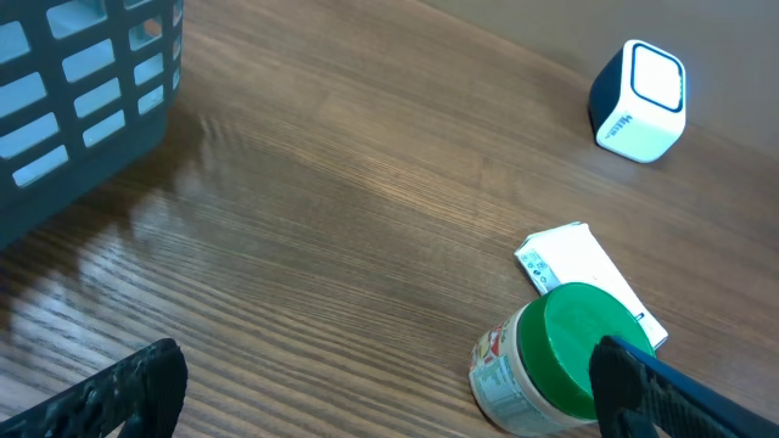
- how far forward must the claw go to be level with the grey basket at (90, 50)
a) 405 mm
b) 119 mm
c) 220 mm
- b) 119 mm
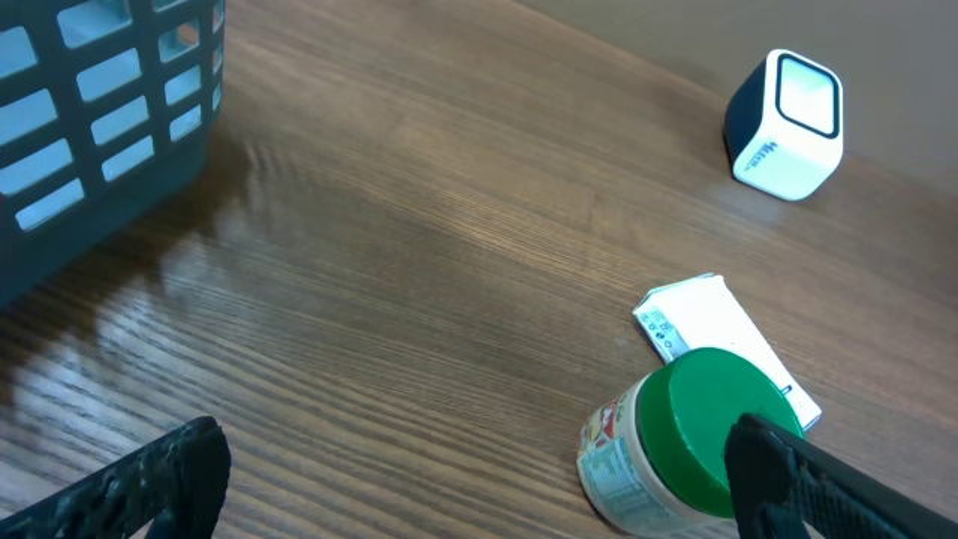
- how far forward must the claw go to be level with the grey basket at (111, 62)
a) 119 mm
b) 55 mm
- a) 119 mm
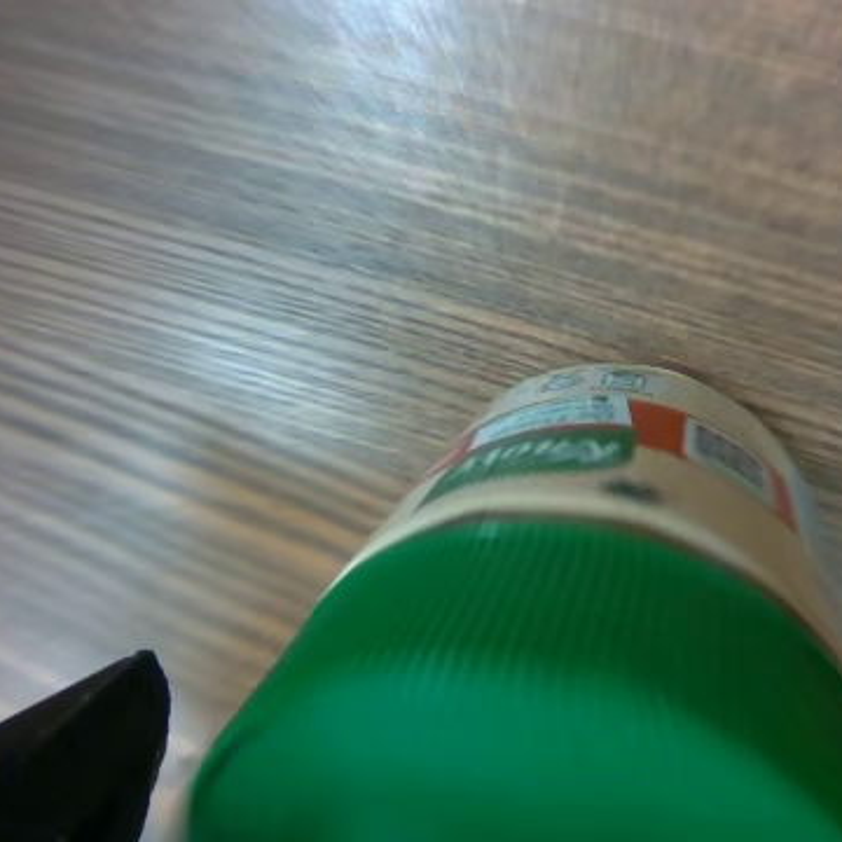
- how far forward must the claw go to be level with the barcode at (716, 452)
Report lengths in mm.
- 16 mm.
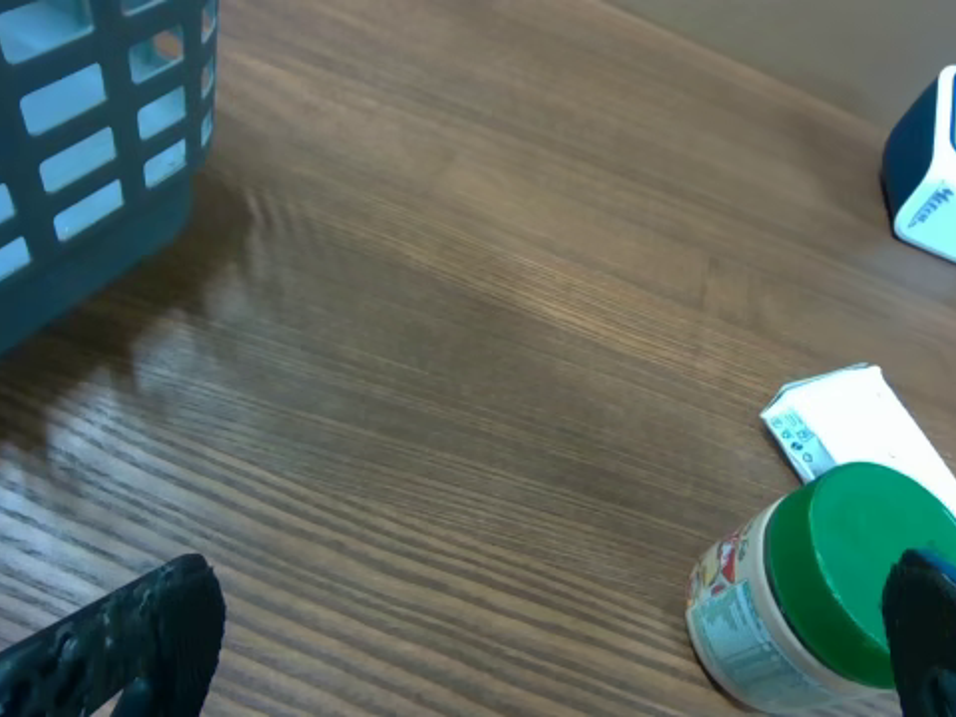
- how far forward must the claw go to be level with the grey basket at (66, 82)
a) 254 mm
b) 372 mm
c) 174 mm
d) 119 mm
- d) 119 mm
